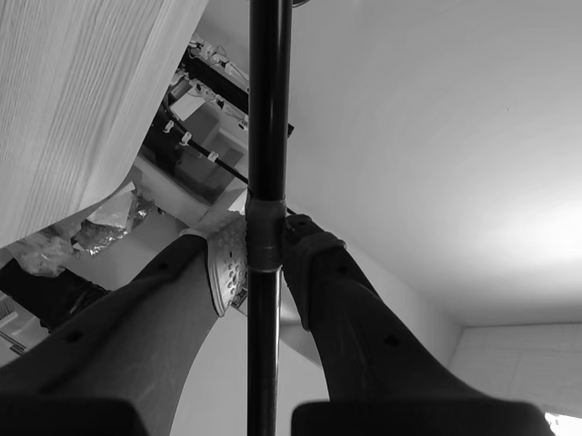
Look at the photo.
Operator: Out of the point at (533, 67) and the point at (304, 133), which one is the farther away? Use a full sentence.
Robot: From the camera's viewpoint, the farther of the point at (533, 67) and the point at (304, 133) is the point at (304, 133).
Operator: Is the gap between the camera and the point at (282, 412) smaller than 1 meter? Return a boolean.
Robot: false
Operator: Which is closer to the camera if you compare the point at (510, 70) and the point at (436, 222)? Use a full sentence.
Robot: Of the point at (510, 70) and the point at (436, 222), the one in front from the camera's view is the point at (510, 70).
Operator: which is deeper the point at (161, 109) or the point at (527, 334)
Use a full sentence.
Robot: Of the point at (161, 109) and the point at (527, 334), the one with the larger depth is the point at (527, 334).
